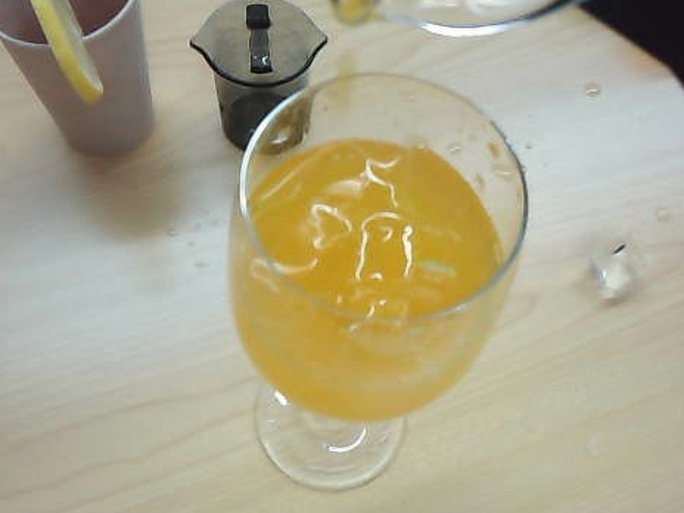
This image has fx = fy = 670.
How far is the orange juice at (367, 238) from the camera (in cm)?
18.1
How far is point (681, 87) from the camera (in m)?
0.42
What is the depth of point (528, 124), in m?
0.41
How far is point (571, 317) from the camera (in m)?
0.36
